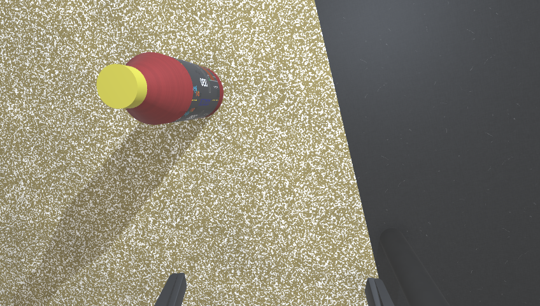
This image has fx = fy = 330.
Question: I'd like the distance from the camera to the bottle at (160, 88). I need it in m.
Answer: About 0.246m

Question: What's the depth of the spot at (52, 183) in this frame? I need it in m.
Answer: About 0.424m

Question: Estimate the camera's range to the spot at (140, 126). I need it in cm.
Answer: About 39.5cm

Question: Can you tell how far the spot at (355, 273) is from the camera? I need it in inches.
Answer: About 15.2in

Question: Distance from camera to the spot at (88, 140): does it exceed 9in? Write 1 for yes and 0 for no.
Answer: 1

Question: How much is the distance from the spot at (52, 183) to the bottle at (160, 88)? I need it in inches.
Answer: About 11.1in

